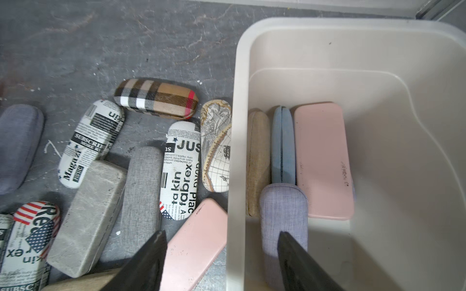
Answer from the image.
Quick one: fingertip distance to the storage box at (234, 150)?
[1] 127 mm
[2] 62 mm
2

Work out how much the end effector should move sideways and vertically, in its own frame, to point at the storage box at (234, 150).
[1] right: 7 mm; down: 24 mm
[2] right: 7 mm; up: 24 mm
2

